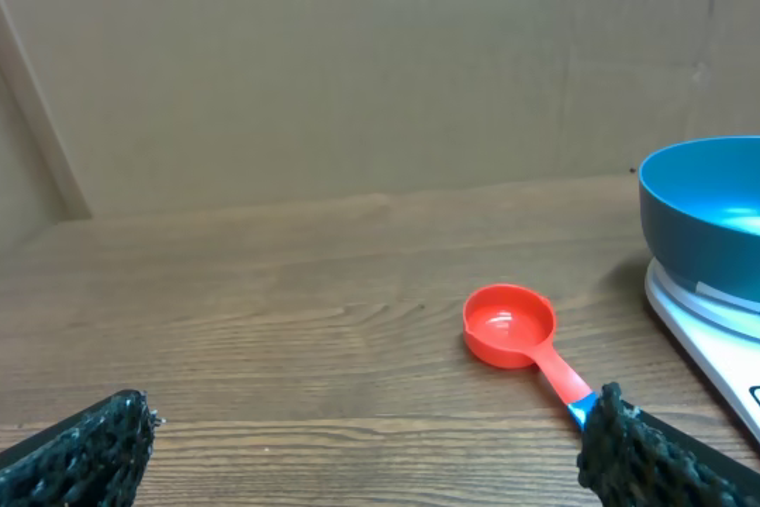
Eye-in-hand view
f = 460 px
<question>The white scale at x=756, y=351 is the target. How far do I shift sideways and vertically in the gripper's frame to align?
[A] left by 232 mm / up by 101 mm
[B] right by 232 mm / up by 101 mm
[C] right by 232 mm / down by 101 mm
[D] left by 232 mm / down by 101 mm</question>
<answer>C</answer>
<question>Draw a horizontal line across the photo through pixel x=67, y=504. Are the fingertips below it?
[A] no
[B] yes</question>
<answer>A</answer>
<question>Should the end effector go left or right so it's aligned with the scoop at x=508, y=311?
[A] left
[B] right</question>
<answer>B</answer>
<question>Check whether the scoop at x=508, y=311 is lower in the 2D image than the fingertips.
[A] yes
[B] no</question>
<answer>B</answer>
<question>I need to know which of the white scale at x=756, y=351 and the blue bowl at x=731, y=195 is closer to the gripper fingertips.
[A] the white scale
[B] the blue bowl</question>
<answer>A</answer>
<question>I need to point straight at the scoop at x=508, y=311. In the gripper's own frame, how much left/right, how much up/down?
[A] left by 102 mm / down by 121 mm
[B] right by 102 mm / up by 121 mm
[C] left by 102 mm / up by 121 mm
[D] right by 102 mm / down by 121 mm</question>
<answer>D</answer>
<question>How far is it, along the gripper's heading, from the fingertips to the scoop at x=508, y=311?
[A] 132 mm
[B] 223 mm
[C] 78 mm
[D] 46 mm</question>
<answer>B</answer>
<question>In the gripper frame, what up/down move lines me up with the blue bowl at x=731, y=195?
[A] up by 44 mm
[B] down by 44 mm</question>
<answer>B</answer>
